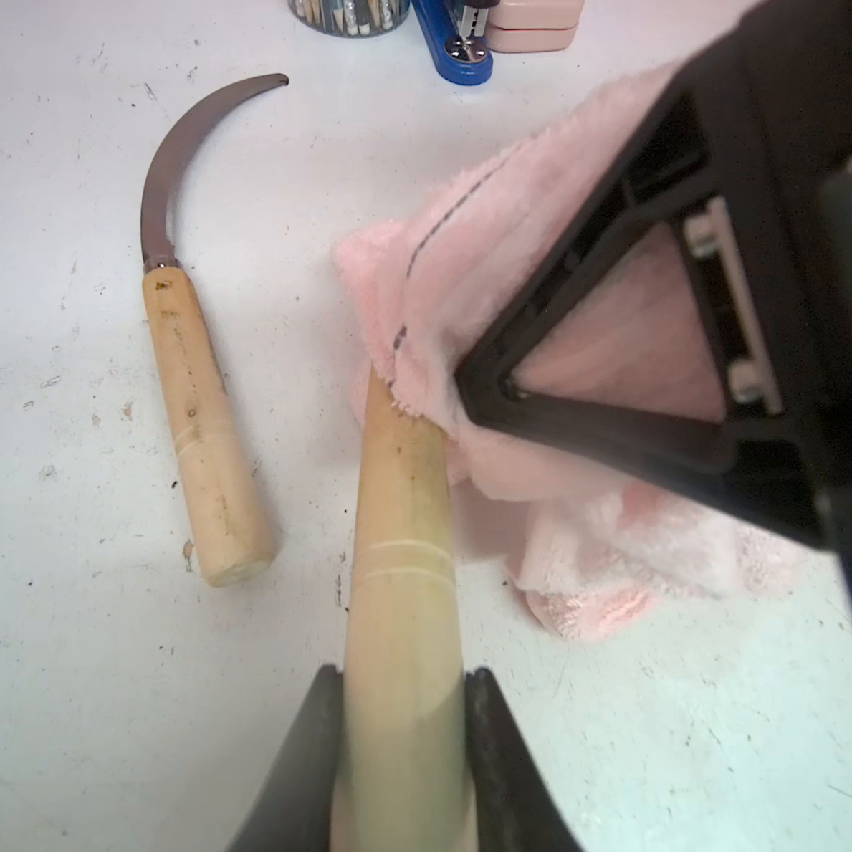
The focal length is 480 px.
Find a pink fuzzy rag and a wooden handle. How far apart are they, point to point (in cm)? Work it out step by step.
Pink fuzzy rag: at (623, 542), depth ≈ 11.2 cm
Wooden handle: at (231, 535), depth ≈ 15.6 cm
Offset across the image ≈ 10.7 cm
Depth offset = 15.6 - 11.2 = 4.4 cm
Straight-line distance = sqrt(offset across the image^2 + depth offset^2) = sqrt(10.7^2 + 4.4^2) = 11.6 cm
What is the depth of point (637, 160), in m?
0.076
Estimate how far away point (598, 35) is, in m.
0.348
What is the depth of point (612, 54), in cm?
33.8
